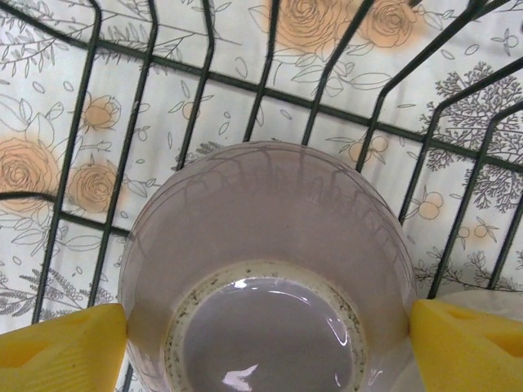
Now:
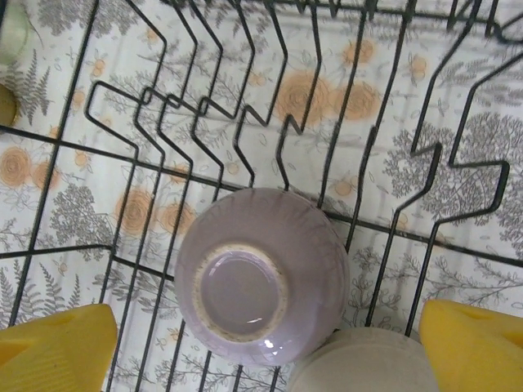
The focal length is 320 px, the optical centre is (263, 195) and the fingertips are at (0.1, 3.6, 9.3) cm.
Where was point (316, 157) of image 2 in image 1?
[323, 101]
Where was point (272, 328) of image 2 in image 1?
out of view
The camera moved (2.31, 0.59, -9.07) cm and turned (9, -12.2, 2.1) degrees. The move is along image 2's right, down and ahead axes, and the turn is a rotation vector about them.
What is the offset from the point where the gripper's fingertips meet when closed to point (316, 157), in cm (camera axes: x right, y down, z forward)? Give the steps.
In image 1: (323, 101)
Lens distortion: small
With the camera's turn undone = (323, 101) rotated by (-9, 12.2, -2.1) degrees = (391, 146)
Disparity in x = 391 − 316 = 75 px
Pixels from centre = 391 − 263 = 128 px
Depth = (focal length × move right − pixels from centre × move ahead) / disparity = (320 × 2.31 − 128 × (-9.07)) / 75 = (739.2 − (-1160.96)) / 75 = 1900.16 / 75 = 25.3 cm
Right of the camera = (x − centre x) × depth / focal length = (316 − 263) × 25.3 / 320 = 4.2 cm
Down from the camera = (y − centre y) × depth / focal length = (157 − 195) × 25.3 / 320 = -3.0 cm
Offset = (right, down, depth) − fingertips = (4.2, -3.0, 25.3) − (0.1, 3.6, 9.3) = (4.1, -6.6, 16.0) cm
If I closed now, would that point be between the fingertips? no
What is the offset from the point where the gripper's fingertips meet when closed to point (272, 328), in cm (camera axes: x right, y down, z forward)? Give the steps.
In image 1: out of view, so can't triangulate
Estimated depth ≈ 15.7 cm
Right of the camera = (x − centre x) × depth / focal length = (272 − 263) × 15.7 / 320 = 0.4 cm
Down from the camera = (y − centre y) × depth / focal length = (328 − 195) × 15.7 / 320 = 6.5 cm
Offset = (right, down, depth) − fingertips = (0.4, 6.5, 15.7) − (0.1, 3.6, 9.3) = (0.3, 2.9, 6.4) cm
If I closed now, would that point be between the fingertips? no
